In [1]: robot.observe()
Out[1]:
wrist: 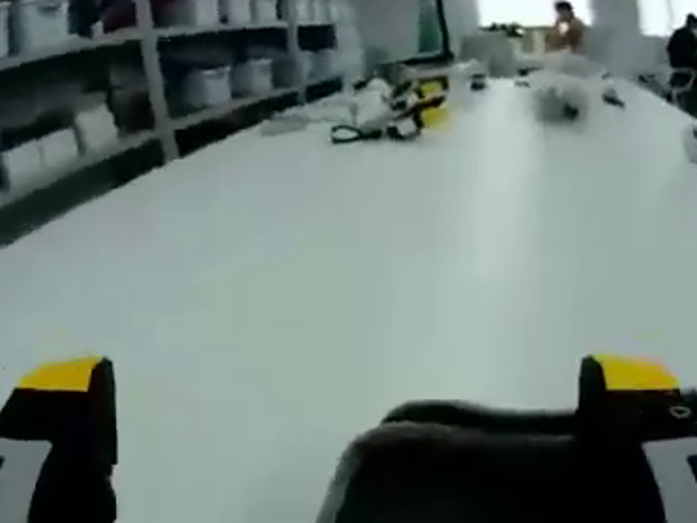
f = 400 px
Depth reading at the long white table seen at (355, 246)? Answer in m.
approx. 0.39 metres
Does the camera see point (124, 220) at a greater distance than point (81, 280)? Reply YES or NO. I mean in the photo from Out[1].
YES
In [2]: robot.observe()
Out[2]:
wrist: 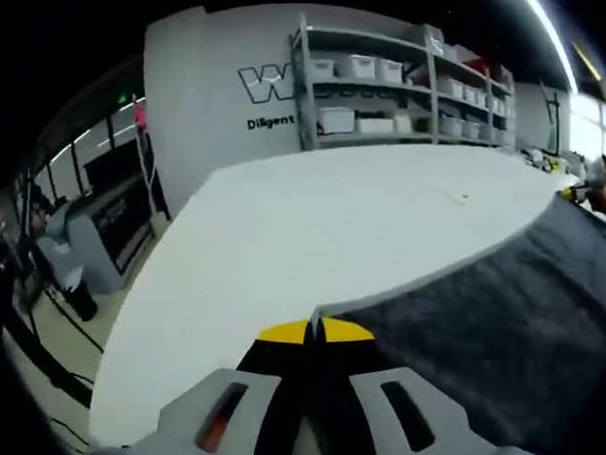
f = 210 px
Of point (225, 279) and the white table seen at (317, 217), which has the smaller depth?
point (225, 279)
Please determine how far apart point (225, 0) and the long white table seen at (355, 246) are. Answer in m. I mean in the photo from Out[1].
approx. 2.67 metres
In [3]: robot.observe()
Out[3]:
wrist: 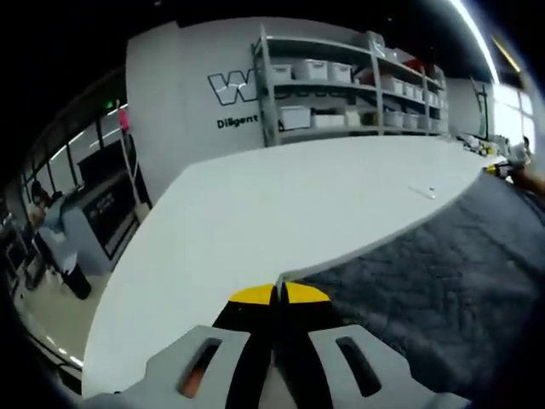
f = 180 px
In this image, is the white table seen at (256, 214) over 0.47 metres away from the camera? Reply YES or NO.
NO
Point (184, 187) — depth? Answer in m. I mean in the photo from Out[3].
approx. 0.40 metres
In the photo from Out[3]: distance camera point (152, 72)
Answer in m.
approx. 1.36 metres
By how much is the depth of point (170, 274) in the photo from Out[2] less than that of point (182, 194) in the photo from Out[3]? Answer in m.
0.16 metres
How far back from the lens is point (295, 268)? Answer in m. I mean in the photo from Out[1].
approx. 0.37 metres
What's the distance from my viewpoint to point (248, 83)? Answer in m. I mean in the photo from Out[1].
approx. 2.75 metres
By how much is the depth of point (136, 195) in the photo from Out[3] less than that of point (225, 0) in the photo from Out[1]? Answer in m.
0.51 metres
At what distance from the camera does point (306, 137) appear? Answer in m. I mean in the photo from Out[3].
approx. 2.37 metres
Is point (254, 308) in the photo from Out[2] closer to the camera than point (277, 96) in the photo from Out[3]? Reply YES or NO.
YES
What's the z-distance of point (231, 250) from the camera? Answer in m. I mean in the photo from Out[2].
approx. 0.22 metres
